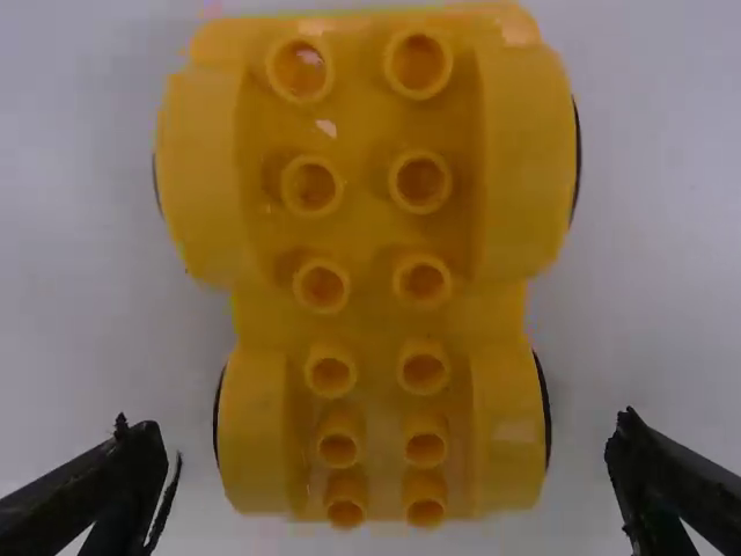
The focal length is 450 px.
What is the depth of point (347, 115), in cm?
6.5
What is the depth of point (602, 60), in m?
0.081
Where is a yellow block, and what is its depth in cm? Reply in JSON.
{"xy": [366, 168], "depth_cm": 6.7}
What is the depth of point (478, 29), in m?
0.062
